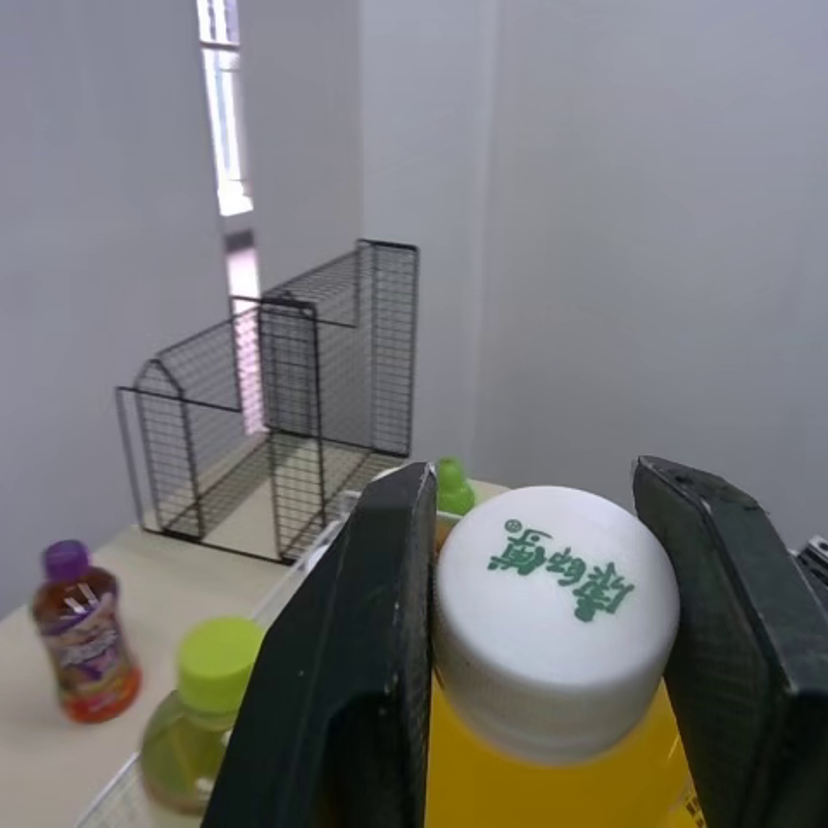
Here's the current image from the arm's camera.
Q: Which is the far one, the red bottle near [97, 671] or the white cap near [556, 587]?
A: The red bottle.
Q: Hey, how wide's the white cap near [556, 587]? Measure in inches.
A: About 1.1 inches.
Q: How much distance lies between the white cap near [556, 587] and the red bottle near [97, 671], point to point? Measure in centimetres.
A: About 55.9 centimetres.
